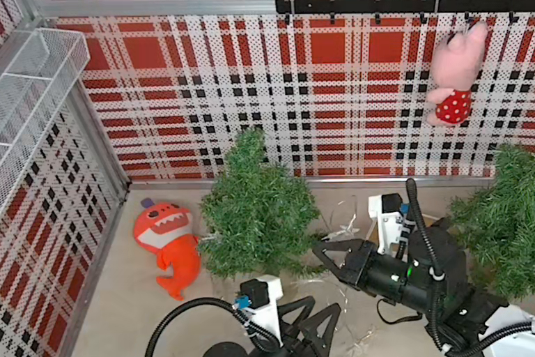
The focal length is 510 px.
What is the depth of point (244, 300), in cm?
65.0
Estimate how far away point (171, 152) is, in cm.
121.2
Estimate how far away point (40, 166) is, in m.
0.96
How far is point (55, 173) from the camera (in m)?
1.02
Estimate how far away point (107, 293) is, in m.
1.06
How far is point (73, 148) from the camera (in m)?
1.08
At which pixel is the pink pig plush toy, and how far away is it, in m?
(458, 60), 0.918 m
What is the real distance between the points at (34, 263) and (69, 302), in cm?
14.4
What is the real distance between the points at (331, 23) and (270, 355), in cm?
58.0
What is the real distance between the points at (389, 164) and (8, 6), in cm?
82.8
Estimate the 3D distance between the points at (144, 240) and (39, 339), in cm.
26.2
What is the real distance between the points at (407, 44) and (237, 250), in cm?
53.8
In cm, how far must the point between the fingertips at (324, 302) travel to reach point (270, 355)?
12.2
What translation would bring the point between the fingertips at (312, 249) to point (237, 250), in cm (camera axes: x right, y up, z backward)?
-11.9, -0.4, -3.9
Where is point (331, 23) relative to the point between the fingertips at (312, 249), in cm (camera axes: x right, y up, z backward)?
2.5, 39.2, -13.5
